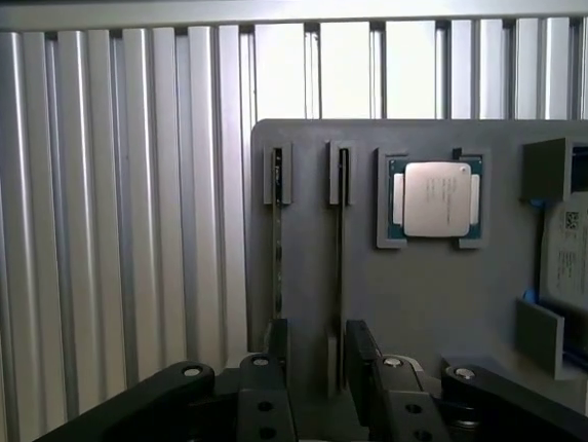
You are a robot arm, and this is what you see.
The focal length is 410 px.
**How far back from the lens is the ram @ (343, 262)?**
23.6 cm.

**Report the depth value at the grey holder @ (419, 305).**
Somewhere near 24.6 cm.

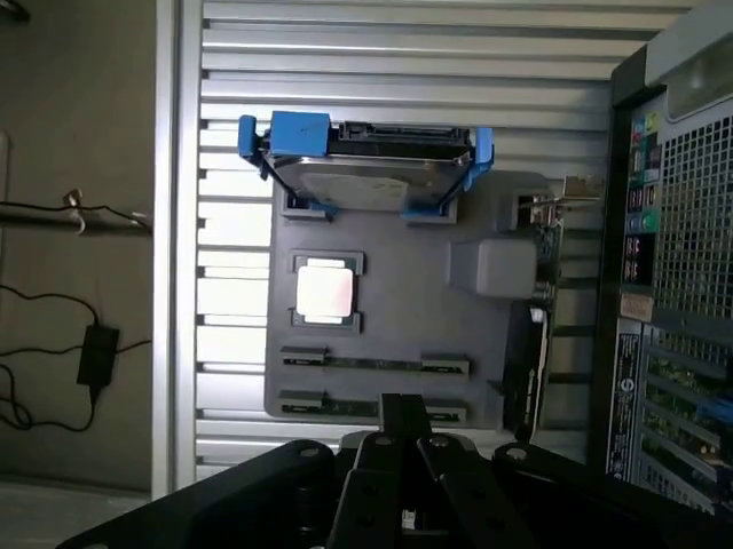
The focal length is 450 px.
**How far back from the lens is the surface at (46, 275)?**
122.2 cm.

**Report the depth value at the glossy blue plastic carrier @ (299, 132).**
Somewhere near 20.3 cm.

